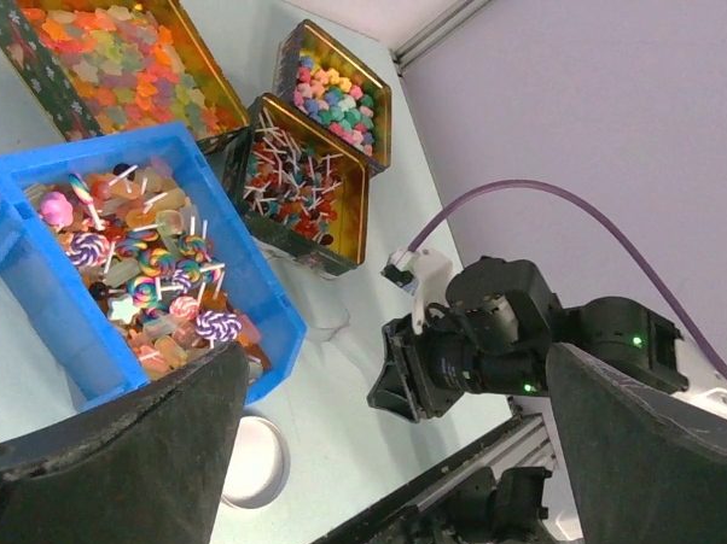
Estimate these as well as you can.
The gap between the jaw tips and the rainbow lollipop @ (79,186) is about 325 millimeters.
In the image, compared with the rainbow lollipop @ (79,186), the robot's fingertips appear lower.
